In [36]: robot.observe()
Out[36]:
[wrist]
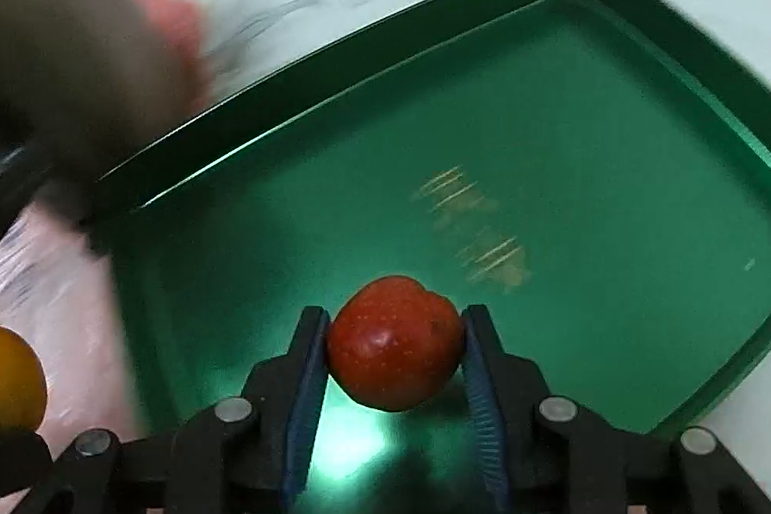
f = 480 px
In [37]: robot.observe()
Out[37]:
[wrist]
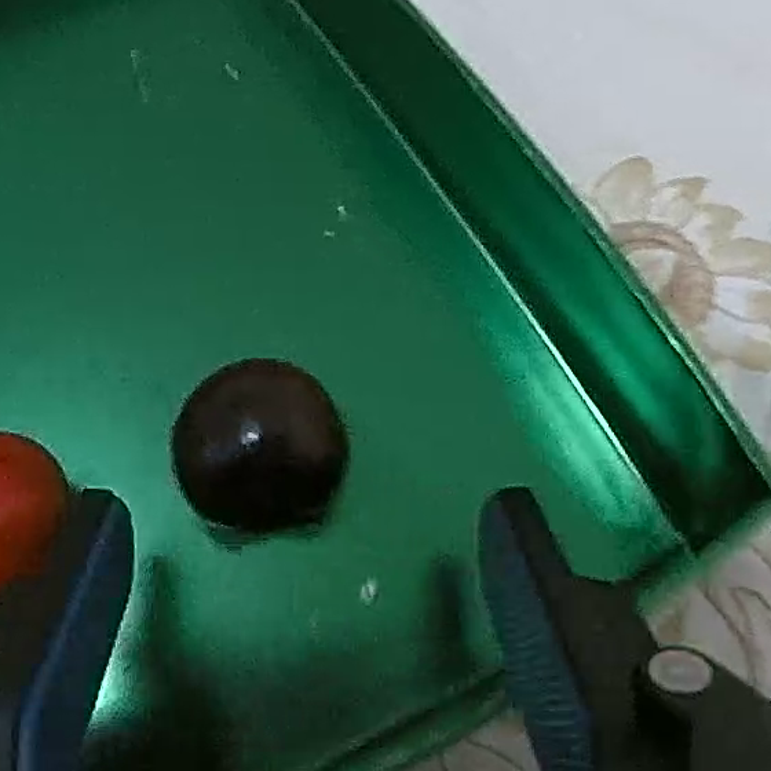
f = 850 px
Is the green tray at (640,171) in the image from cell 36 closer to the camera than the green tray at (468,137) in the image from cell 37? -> Nope
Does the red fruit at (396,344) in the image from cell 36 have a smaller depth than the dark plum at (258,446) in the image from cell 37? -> Yep
